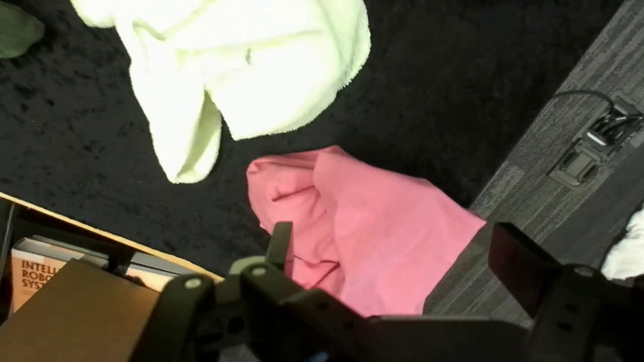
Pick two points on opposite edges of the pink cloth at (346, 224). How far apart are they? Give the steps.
Actual size ≈ 18.7 cm
Edges: (247, 177), (445, 272)
Size in the image = √((445 - 247)² + (272 - 177)²) = 220 px
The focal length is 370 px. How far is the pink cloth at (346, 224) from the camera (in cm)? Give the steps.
Distance = focal length × actual size / size in the image = 370 × 18.7 / 220 = 31.4 cm
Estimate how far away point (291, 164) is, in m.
0.300
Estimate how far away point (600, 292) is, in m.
0.105
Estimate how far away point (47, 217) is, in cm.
85.4
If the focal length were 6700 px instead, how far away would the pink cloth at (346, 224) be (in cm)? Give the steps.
Distance = focal length × actual size / size in the image = 6700 × 18.7 / 220 = 569.5 cm
